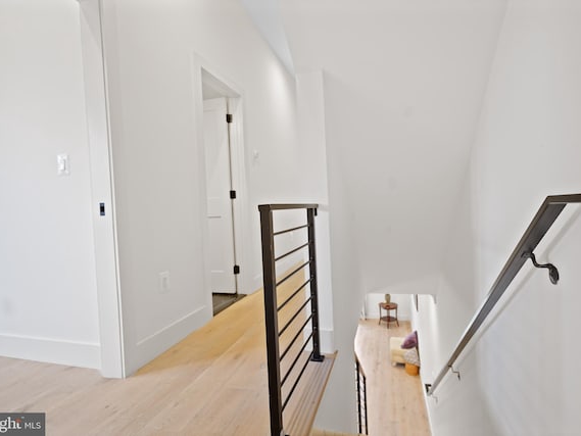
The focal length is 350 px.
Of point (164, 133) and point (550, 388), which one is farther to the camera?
point (164, 133)

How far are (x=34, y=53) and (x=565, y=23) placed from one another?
2.56 m

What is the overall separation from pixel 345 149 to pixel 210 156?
154 cm

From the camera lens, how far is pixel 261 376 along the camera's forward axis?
6.14ft

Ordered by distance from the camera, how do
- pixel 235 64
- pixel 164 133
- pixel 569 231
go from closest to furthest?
pixel 569 231 → pixel 164 133 → pixel 235 64

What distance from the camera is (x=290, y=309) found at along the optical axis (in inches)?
121

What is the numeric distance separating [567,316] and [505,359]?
779mm

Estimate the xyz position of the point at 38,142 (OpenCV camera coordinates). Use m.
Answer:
(-1.45, -0.44, 2.06)

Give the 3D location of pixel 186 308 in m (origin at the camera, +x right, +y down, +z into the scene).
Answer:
(-0.73, 0.64, 2.47)

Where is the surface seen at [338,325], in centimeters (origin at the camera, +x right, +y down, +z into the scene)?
(33, 73, 235)

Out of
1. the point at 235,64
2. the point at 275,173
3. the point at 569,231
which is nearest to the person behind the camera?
the point at 569,231

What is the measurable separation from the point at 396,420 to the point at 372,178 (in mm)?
4382

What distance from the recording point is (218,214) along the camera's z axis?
3523 mm

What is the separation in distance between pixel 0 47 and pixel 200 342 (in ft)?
7.12

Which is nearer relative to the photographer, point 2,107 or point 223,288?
point 2,107

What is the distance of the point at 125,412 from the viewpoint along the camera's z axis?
1.60m

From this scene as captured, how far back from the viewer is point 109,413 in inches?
62.8

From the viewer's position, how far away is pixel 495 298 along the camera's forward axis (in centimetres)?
161

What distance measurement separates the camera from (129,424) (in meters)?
1.51

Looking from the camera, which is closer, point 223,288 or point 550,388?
point 550,388

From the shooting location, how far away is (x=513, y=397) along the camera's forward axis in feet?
5.47

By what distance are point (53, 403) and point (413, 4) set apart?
8.81 ft

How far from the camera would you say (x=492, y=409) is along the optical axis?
200cm
